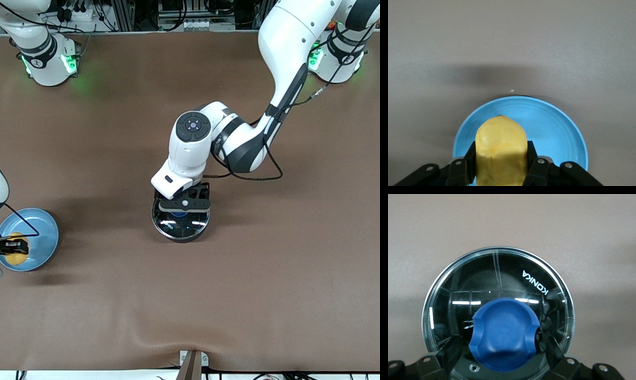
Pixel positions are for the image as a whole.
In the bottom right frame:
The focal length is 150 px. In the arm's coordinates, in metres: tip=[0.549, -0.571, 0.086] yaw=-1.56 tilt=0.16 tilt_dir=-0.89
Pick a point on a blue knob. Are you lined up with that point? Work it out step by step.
Blue knob: at (504, 337)
Spot straight below the gripper: (503, 345)
Gap right in the image ≈ -0.001 m
Gap up in the image ≈ 0.021 m
Image right, in the arm's axes = (cos(yaw), sin(yaw)) = (cos(-1.56), sin(-1.56)) = (0.011, -1.000)
Image up, in the arm's axes = (-sin(yaw), cos(yaw)) = (1.000, 0.011)
Move = gap right * image right + gap up * image up = -0.001 * (0.011, -1.000) + 0.021 * (1.000, 0.011) = (0.021, 0.001) m
New position = tip + move = (0.549, -0.571) + (0.021, 0.001) = (0.570, -0.570) m
Length of the move = sqrt(0.021^2 + 0.001^2) = 0.021 m
Lined up (within 0.02 m)? 0.021 >= 0.02, so no
